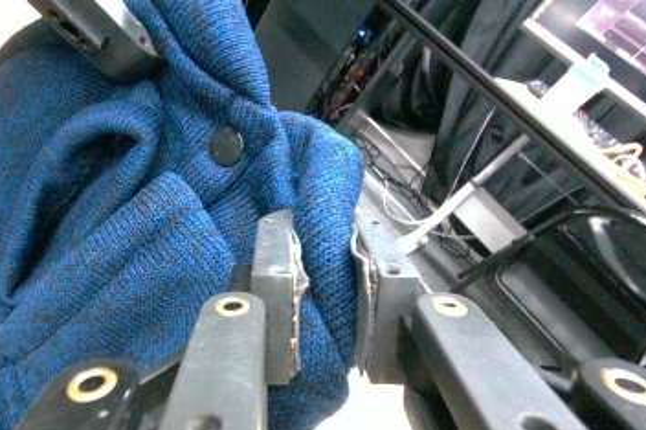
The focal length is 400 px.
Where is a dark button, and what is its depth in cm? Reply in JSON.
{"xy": [228, 146], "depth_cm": 12.8}
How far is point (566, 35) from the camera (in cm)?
132.4
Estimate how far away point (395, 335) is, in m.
0.07
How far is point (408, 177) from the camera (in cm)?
218.6
